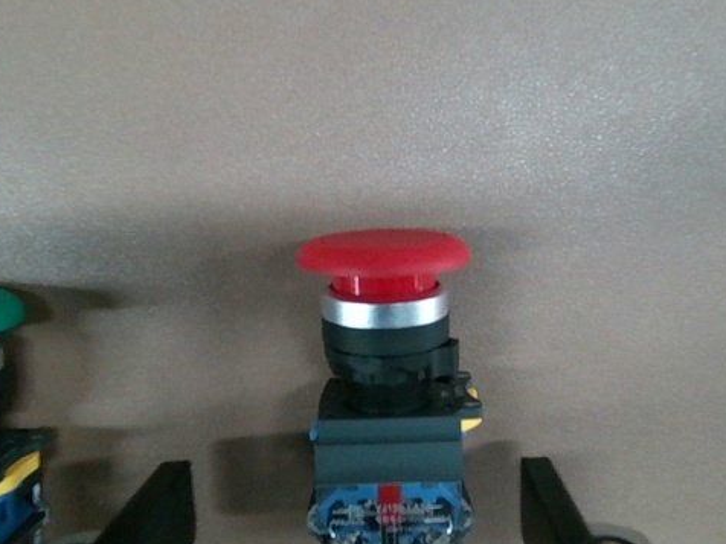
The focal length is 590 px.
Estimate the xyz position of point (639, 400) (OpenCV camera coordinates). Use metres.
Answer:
(0.074, 0.034, 0.155)

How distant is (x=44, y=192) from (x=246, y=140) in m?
0.054

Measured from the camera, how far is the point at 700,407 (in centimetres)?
15.4

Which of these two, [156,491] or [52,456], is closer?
[156,491]

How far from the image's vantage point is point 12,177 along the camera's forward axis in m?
0.154

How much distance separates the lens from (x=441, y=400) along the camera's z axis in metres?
0.136

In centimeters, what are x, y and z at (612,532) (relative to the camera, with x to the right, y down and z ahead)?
(6.7, 7.0, 15.5)

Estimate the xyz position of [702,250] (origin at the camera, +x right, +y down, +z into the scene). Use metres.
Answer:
(0.089, -0.006, 0.149)

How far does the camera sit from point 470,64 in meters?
0.145

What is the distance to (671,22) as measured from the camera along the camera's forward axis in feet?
0.464

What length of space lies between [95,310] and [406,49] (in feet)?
0.344

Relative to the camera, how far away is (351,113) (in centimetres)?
14.8

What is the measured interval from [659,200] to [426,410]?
3.19 inches

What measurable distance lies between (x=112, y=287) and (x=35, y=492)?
0.193 ft

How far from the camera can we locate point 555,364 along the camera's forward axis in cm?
15.5

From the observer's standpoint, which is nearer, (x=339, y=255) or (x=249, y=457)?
(x=339, y=255)

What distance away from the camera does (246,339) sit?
0.158m

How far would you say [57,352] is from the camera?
0.525 ft

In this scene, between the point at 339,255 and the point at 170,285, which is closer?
the point at 339,255

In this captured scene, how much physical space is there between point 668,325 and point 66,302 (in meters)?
0.159
